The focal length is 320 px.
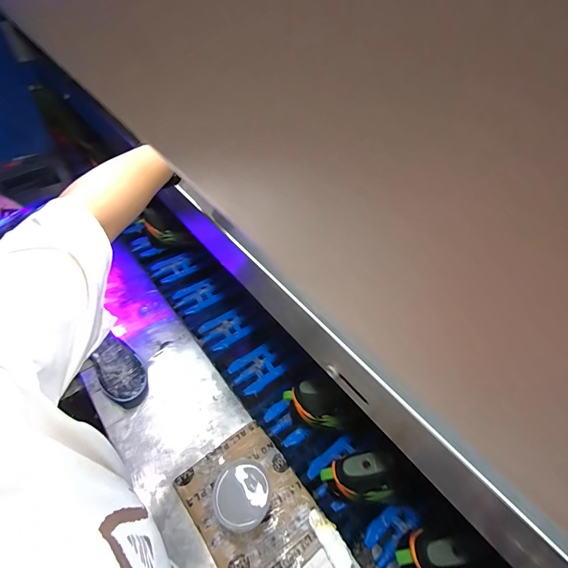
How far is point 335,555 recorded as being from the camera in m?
0.292

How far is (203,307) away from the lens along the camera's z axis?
90.9 cm

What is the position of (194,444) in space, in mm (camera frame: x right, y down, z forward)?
(-173, 308, 633)

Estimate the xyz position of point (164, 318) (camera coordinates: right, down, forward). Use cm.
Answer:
(-30.2, 8.6, 83.1)

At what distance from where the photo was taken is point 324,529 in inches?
12.14

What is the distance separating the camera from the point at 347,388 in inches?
15.24

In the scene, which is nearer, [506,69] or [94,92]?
[506,69]

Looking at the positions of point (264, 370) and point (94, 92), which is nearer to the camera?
point (264, 370)

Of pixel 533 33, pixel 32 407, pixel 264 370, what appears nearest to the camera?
pixel 32 407

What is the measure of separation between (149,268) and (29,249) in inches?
29.62

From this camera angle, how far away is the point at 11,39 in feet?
3.589

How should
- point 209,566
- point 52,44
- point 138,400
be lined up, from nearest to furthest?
point 209,566, point 138,400, point 52,44

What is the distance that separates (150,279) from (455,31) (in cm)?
84.9

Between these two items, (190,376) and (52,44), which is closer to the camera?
(190,376)

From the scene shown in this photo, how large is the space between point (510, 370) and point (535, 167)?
0.254m

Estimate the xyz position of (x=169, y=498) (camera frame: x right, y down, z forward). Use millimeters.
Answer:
(-199, 372, 575)

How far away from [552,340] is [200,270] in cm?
85.2

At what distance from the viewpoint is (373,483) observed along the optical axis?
56.0 cm

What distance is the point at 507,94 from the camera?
37.9 cm

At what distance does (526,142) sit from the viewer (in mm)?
395

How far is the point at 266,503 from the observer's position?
52.8 centimetres

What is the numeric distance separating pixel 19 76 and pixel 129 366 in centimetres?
127.6

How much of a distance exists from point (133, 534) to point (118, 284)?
740 millimetres
